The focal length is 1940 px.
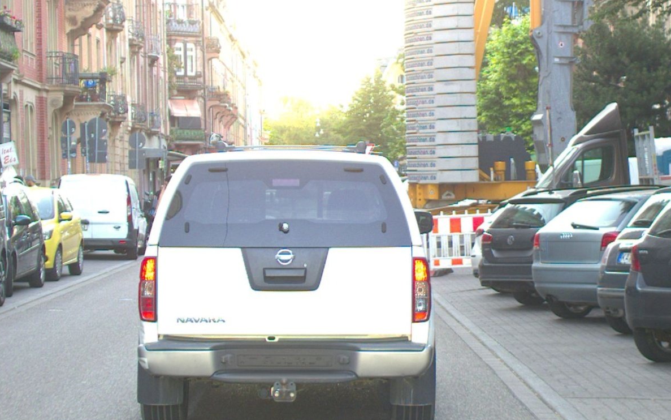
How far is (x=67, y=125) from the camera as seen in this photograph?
2264 inches

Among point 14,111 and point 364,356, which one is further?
point 14,111

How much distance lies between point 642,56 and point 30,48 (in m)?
18.7

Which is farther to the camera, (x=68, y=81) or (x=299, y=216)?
(x=68, y=81)

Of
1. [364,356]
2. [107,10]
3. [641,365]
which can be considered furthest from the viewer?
[107,10]

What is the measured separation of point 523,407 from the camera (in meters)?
13.5

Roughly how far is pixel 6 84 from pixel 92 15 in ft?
65.6

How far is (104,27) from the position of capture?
64.6 m

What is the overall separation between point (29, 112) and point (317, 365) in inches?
1679

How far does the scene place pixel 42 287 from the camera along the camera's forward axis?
28063 mm

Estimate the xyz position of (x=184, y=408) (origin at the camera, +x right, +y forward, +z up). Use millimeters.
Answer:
(-916, 11786, -1200)

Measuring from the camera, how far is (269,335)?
1113 cm

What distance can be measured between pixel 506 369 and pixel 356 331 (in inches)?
213

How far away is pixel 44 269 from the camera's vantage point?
2920cm

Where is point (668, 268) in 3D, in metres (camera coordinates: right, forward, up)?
(2.69, 15.62, -0.47)

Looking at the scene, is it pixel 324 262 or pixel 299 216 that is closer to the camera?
pixel 324 262

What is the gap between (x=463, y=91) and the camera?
41472mm

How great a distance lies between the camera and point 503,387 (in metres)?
14.7

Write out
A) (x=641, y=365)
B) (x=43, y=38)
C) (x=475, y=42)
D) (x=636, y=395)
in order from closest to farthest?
(x=636, y=395) → (x=641, y=365) → (x=475, y=42) → (x=43, y=38)

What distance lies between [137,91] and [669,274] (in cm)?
6215

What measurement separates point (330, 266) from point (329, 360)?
53cm

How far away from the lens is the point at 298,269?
11.1 meters

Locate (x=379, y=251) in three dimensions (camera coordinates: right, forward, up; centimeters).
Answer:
(25, 1110, -23)
